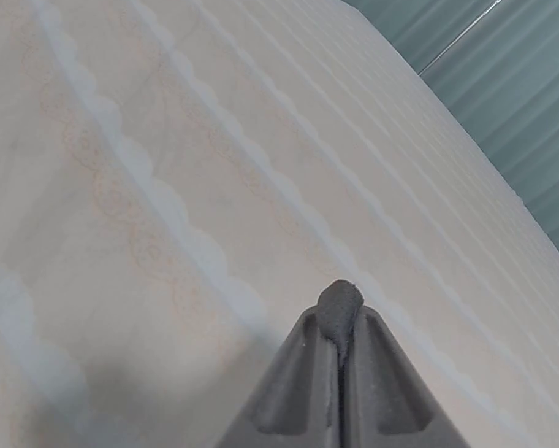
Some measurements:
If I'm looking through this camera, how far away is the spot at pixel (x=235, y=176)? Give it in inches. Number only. 7.2
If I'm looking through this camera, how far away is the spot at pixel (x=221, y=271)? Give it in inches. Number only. 5.9
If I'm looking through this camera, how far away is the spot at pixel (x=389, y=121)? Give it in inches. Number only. 16.3
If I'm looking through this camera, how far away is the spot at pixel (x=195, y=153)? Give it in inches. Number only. 6.8
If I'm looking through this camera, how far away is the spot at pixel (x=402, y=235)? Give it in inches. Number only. 10.3
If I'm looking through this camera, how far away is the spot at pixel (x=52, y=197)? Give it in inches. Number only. 4.6
